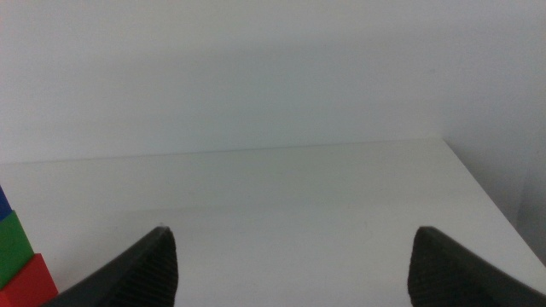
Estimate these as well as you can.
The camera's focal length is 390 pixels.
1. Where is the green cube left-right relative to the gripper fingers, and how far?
Left 235 mm.
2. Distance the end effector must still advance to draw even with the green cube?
190 mm.
